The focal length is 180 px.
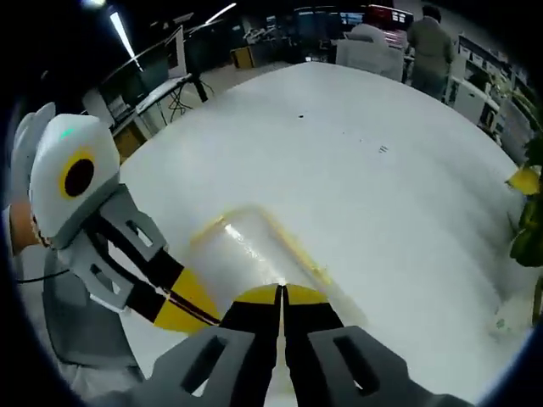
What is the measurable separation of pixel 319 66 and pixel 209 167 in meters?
0.844

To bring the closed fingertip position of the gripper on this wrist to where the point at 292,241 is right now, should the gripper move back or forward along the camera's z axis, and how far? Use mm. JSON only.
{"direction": "forward", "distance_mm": 105}

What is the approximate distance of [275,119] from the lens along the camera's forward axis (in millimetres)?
418

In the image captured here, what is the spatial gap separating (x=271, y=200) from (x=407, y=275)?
0.226 meters

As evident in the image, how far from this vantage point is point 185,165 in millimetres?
379

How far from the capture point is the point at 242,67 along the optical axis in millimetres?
4183

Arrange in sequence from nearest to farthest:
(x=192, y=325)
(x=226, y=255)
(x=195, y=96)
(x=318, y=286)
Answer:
(x=192, y=325) < (x=318, y=286) < (x=226, y=255) < (x=195, y=96)

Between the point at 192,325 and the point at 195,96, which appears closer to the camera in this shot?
the point at 192,325

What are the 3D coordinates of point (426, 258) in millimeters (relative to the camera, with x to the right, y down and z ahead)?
(205, 71, 177)

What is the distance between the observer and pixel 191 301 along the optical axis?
106 millimetres

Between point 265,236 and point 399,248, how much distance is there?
18.6 centimetres

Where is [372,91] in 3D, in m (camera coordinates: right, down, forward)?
(0.327, -0.397, 0.465)

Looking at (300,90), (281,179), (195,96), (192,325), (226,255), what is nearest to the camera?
(192,325)

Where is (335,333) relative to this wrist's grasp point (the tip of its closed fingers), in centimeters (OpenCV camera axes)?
(1.2, -0.5, -7.2)

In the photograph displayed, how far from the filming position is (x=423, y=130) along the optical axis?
0.322m

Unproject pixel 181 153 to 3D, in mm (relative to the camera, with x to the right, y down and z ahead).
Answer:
(-256, -141, 417)

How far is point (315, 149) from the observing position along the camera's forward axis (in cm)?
32.6

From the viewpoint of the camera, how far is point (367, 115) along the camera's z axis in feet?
1.229

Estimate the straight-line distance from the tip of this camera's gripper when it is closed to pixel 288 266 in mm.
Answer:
90

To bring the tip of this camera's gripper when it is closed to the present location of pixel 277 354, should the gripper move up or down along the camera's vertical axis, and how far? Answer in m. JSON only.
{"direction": "down", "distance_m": 0.112}

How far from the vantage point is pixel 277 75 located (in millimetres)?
679

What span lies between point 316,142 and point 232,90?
22.86 inches

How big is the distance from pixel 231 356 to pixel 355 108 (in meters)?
0.525

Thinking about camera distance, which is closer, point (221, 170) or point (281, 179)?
point (281, 179)

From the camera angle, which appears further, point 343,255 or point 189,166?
point 189,166

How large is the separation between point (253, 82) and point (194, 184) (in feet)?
2.043

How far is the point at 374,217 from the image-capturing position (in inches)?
8.99
